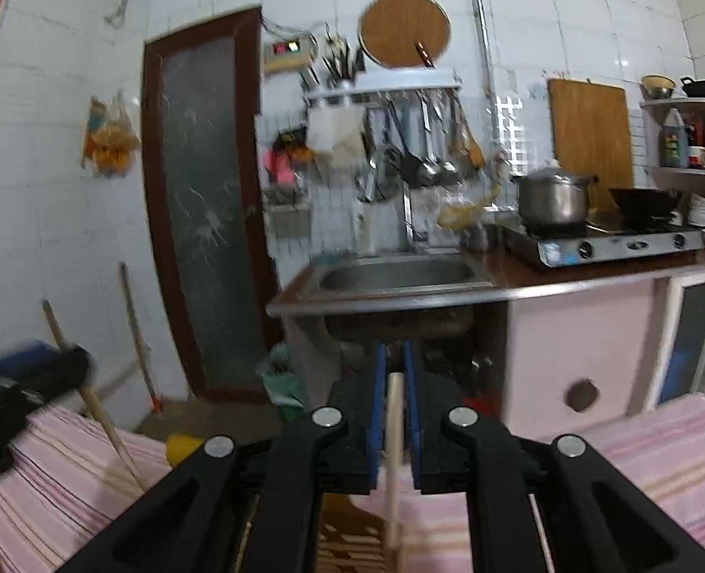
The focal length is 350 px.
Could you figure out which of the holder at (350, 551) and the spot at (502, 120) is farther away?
The spot at (502, 120) sits farther back.
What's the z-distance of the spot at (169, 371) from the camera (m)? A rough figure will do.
Maybe 1.75 m.
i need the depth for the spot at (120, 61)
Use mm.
Depth: 1262 mm.
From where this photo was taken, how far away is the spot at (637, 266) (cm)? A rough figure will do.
Approximately 80 cm.
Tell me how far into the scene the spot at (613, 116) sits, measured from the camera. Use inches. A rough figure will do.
43 in, roughly.
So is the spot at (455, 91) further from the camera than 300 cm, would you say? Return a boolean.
false
